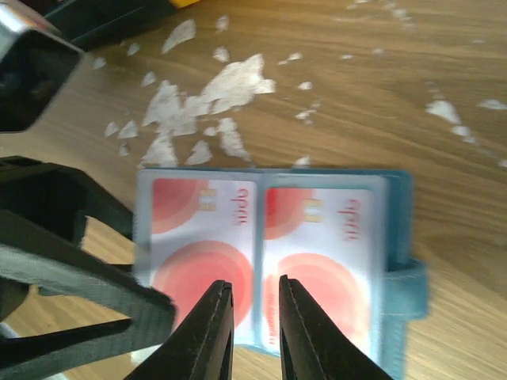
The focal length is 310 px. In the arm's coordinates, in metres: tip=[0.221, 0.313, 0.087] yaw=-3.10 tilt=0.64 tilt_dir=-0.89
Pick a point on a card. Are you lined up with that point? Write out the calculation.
Card: at (203, 218)
Where the gripper would land if lowered straight down: (307, 262)
Offset right in the picture: about -0.053 m
Offset up in the picture: about 0.021 m
Picture right, in the arm's axes = (cos(yaw), sin(yaw)) = (cos(-3.10), sin(-3.10)) = (-0.999, -0.042)
Picture up, in the arm's axes = (-sin(yaw), cos(yaw)) = (0.042, -0.999)
Move = offset right * picture right + offset up * picture up = -0.053 * (-0.999, -0.042) + 0.021 * (0.042, -0.999) = (0.054, -0.019) m
New position = tip + move = (0.221, 0.313) + (0.054, -0.019) = (0.275, 0.294) m
Distance to move = sqrt(0.054^2 + (-0.019)^2) = 0.057 m
Lined up (within 0.02 m)? 0.057 >= 0.02, so no
